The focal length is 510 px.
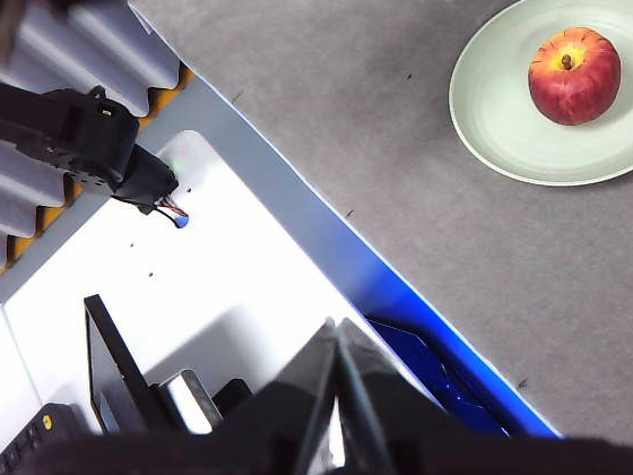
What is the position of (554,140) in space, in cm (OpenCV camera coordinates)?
(21.0, -8.6, 44.4)

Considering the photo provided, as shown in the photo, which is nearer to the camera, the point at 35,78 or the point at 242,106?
the point at 242,106

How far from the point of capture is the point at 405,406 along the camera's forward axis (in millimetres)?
87

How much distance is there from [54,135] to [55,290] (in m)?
0.267

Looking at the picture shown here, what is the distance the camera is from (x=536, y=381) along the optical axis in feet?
1.285

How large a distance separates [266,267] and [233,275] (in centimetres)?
3.8

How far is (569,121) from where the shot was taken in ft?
1.368

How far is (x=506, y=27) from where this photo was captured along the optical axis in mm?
481

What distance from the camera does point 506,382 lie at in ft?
1.313

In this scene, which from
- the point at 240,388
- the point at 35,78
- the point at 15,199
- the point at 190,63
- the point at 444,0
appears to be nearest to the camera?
the point at 240,388

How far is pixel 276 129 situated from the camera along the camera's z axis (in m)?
0.570

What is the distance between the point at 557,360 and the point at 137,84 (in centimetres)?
163.3

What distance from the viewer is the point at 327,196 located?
0.519 metres

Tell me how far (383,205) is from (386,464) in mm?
425

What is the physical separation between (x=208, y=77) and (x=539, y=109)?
0.395m

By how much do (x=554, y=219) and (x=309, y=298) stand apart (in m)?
0.231

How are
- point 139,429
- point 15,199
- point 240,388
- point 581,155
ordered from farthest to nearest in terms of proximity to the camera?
point 15,199
point 240,388
point 581,155
point 139,429

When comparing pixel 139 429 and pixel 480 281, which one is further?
pixel 480 281

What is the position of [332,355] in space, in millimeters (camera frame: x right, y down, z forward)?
(4, 26, 111)

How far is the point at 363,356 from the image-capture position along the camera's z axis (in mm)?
108

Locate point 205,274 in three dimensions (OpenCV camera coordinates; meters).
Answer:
(-0.118, 0.039, 0.545)

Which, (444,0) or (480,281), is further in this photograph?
(444,0)

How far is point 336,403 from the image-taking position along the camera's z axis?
0.125 m
